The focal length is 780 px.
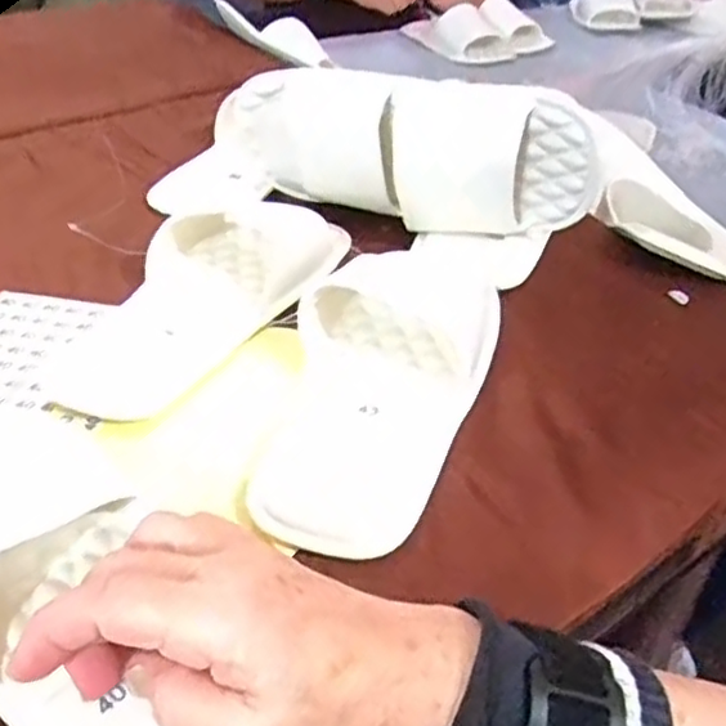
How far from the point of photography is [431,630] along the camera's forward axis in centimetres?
26.5

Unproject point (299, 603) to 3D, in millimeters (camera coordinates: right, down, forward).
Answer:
(-21, 78, 252)

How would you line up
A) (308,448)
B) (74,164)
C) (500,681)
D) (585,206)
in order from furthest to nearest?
(74,164)
(585,206)
(308,448)
(500,681)

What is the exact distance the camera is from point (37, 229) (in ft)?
1.817

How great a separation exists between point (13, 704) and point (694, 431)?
338 mm

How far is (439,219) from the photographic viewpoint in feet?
1.696

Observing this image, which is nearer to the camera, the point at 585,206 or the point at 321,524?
the point at 321,524

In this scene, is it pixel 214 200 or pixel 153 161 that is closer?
pixel 214 200

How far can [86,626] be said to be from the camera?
0.787 feet

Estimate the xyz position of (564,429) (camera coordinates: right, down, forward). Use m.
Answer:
(0.102, 0.033, 0.392)

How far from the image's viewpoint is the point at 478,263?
50.7 cm

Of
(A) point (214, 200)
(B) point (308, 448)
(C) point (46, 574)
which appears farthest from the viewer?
(A) point (214, 200)

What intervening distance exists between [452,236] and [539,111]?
10.0 cm

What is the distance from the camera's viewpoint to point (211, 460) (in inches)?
14.47

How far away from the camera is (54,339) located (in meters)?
0.454

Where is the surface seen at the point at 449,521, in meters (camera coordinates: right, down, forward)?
(0.039, 0.072, 0.351)

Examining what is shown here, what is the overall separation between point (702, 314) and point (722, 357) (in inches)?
1.98

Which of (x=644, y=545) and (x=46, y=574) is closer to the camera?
(x=46, y=574)

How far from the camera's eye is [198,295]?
18.96 inches

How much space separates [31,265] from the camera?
1.688 feet

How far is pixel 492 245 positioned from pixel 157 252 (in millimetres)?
221

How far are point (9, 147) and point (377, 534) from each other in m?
0.517

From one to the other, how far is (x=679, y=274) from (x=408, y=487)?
276mm
